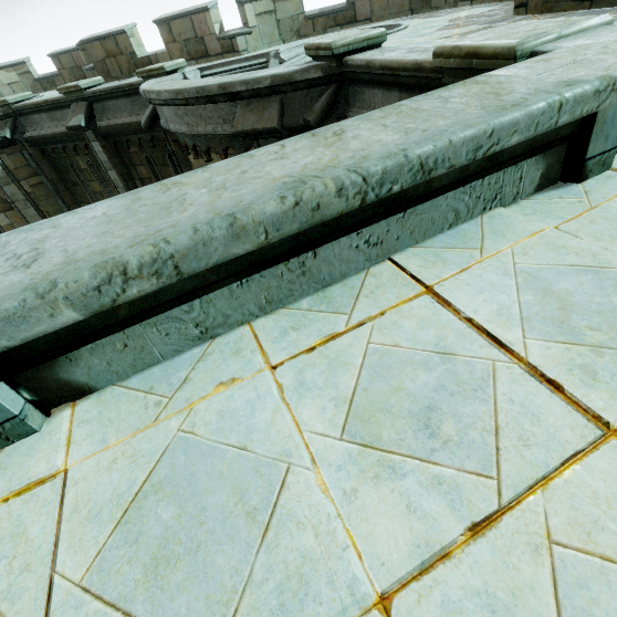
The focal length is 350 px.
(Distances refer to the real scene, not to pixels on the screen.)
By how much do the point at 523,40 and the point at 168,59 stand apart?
1397 centimetres

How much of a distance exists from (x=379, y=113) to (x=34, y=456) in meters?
2.36

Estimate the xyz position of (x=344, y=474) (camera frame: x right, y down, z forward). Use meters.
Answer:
(0.12, 0.52, 1.14)

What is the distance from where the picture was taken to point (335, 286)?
6.02 feet

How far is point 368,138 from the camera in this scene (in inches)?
68.3

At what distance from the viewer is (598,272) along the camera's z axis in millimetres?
1484

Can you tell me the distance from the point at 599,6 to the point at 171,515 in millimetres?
7927

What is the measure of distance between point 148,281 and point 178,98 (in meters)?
6.61

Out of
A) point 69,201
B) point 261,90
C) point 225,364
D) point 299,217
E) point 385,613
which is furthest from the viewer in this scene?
point 69,201

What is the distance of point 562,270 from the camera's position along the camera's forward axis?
1542 millimetres

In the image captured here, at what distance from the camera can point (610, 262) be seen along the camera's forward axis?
151 cm

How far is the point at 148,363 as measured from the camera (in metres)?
1.68

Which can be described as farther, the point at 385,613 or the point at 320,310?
the point at 320,310

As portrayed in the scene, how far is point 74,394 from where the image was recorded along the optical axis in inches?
63.5

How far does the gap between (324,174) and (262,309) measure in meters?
0.70

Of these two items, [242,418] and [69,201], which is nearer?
[242,418]

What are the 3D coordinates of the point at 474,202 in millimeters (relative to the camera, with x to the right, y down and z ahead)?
(954, -606, 1949)

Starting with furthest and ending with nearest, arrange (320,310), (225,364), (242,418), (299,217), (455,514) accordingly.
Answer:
1. (320,310)
2. (225,364)
3. (299,217)
4. (242,418)
5. (455,514)

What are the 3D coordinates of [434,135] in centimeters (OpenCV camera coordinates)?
(59, -81, 158)

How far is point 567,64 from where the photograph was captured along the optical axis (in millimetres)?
2049

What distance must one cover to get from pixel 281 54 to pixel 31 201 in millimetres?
10725

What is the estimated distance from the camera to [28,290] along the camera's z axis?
1.26 meters
